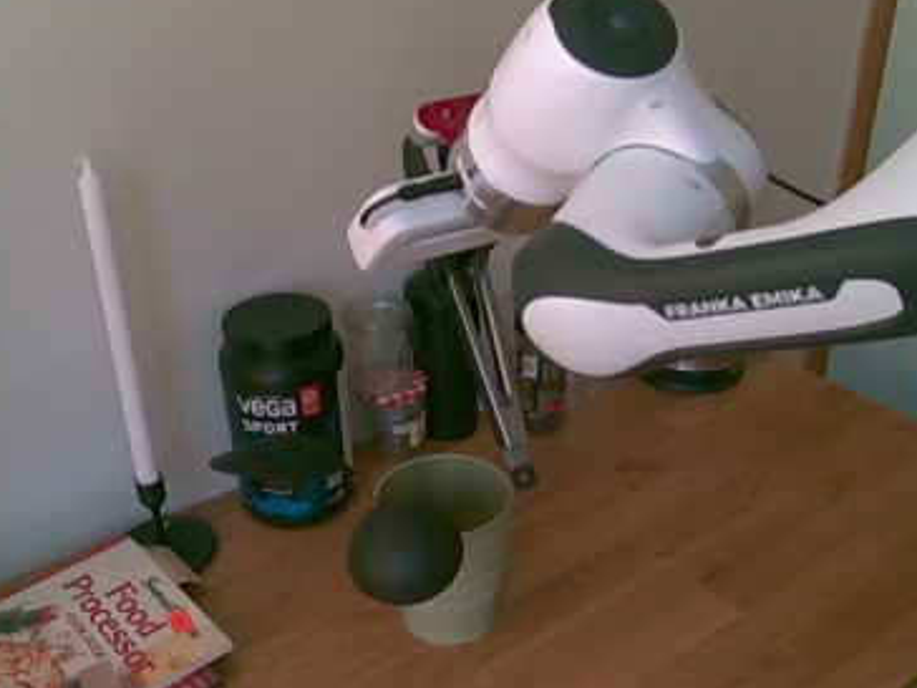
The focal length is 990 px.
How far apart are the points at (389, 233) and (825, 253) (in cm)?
30.8
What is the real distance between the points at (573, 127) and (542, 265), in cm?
7.8
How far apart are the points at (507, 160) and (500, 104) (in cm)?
3.6
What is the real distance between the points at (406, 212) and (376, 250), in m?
0.04
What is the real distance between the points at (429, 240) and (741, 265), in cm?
28.1
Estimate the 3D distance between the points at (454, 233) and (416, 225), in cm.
5.1
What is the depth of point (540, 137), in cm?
56.0
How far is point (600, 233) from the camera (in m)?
0.54
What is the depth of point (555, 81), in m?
0.53
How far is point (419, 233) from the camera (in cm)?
67.0
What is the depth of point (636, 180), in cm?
55.4
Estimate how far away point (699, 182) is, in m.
0.55
